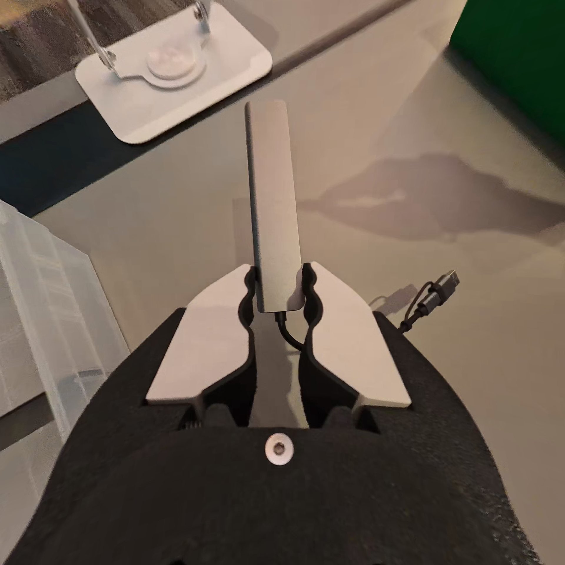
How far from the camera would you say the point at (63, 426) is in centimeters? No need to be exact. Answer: About 12cm.
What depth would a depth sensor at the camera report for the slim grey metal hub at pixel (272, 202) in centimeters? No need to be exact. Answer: About 14cm.
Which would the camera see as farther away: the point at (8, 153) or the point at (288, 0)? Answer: The point at (288, 0).
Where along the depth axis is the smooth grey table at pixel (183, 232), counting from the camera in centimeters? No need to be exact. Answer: About 26cm.
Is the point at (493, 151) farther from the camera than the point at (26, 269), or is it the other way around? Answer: The point at (493, 151).
